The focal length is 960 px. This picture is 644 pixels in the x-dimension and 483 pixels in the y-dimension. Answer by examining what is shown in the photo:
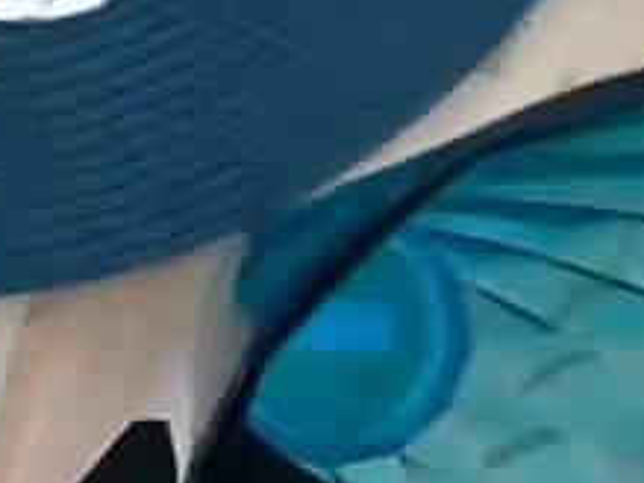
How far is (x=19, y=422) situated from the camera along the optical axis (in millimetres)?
228

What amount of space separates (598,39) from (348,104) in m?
0.064

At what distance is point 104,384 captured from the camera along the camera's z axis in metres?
0.233

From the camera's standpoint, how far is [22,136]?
0.220 metres

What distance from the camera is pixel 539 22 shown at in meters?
0.253

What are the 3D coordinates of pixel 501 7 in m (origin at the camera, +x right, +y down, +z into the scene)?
(0.040, -0.054, 0.246)

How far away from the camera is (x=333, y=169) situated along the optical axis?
0.239 metres

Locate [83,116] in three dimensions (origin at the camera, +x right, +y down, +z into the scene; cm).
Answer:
(-5.6, -3.0, 22.3)

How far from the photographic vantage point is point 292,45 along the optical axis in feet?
0.769

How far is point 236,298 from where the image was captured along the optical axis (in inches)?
9.41

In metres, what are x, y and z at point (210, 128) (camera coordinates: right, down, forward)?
(-0.027, -0.027, 0.231)

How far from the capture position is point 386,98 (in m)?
0.241

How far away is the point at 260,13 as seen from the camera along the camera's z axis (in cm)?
23.2
